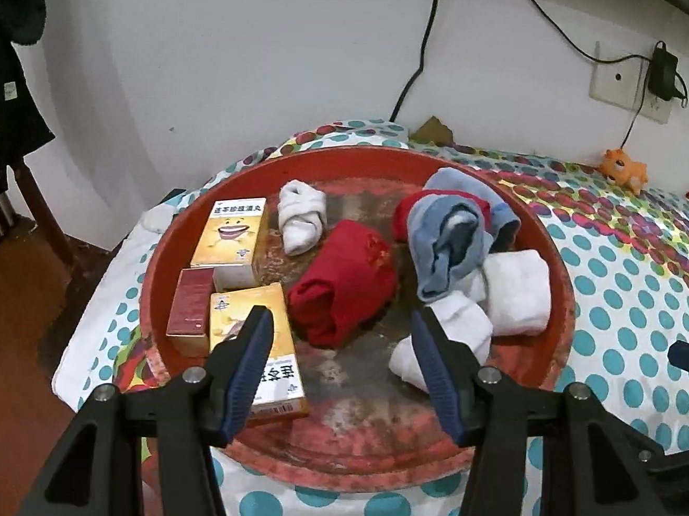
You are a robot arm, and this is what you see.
**Measure how far the red sock roll at (350, 279) and the red tray at (371, 432) are from each other.**
9.3 centimeters.

**Would you mind estimating how wide the red sock roll at (350, 279) is?**
5.1 centimeters.

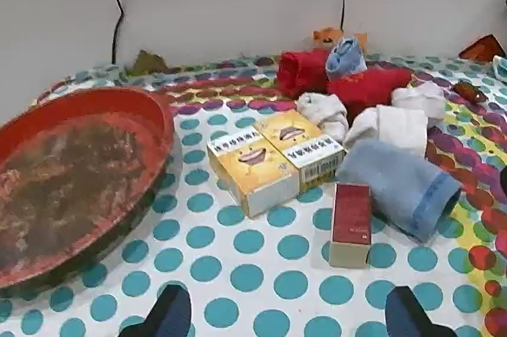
**Measure how far the red tray at (43, 193) and the yellow box at (261, 180) are from each other.**
25.5 centimeters.

**Would you mind estimating how wide the yellow box at (261, 180) is?**
5.4 centimeters.

